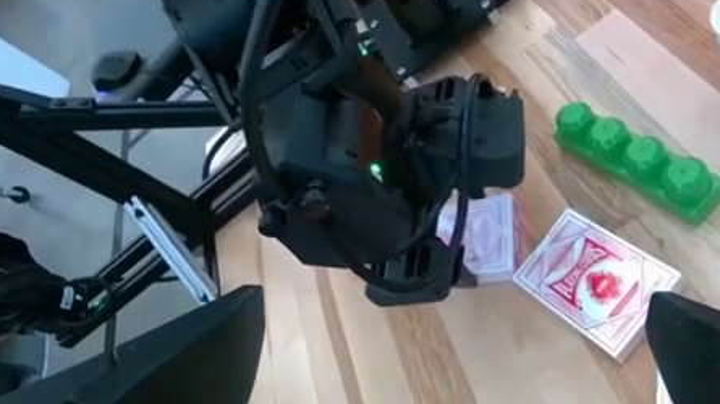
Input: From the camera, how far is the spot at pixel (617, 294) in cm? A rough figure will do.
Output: 32 centimetres
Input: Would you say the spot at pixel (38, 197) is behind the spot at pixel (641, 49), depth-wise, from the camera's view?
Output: yes
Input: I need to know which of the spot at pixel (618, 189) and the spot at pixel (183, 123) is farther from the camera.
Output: the spot at pixel (183, 123)
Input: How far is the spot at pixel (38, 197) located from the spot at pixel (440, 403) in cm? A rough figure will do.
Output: 390 centimetres
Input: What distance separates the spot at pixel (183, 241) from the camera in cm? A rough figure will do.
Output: 65 centimetres
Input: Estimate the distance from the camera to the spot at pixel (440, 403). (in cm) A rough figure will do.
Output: 38 centimetres
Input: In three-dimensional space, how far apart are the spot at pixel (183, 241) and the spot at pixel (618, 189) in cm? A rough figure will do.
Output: 49 centimetres
